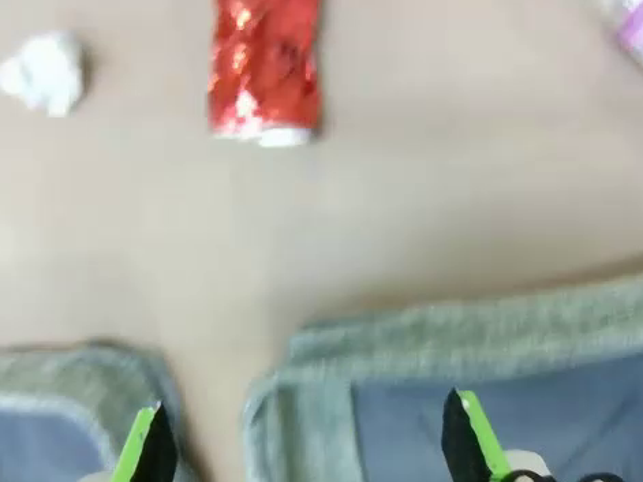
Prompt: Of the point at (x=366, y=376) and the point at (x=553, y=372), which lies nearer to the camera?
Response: point at (x=366, y=376)

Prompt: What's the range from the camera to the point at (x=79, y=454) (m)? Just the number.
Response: 0.324

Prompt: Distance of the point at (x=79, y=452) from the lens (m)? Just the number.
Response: 0.324

